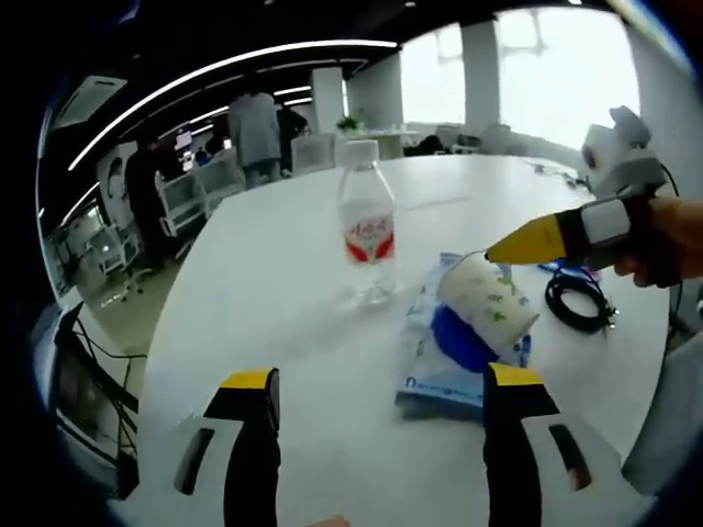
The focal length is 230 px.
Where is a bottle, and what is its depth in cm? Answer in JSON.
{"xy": [365, 197], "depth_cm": 19.8}
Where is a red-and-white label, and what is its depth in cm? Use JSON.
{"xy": [369, 240], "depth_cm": 21.6}
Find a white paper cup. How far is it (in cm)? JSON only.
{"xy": [484, 296], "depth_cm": 17.4}
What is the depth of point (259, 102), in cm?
138.8
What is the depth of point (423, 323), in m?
0.23
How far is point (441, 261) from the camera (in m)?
0.30
